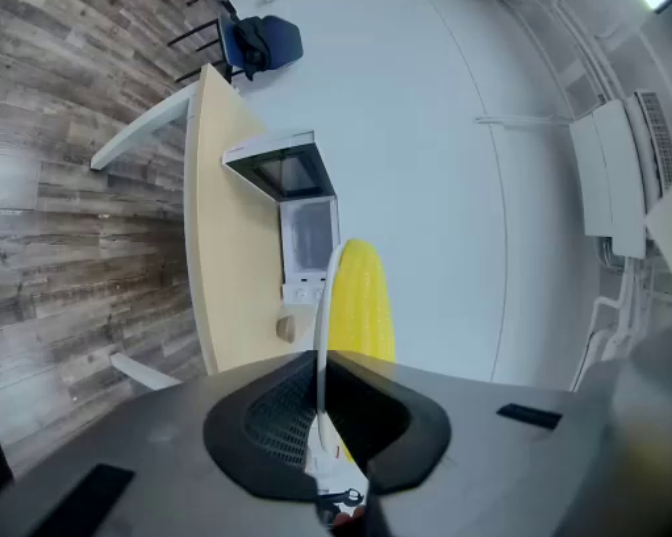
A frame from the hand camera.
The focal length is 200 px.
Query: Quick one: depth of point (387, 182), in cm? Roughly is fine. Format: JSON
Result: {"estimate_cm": 114}
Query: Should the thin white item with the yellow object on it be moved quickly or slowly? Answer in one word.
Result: Slowly
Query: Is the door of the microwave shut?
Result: No, it is open.
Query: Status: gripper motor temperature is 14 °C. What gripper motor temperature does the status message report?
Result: 14 °C
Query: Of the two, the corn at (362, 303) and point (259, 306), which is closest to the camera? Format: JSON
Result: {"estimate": "corn at (362, 303)"}
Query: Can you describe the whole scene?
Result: A gripper is in a room with a wood-look floor and pale walls, and the view is turned on its side. It holds a thin white item with a bumpy yellow object against it, near a table with an open microwave. A dark blue chair stands beyond the table, and there are pipes near the ceiling.
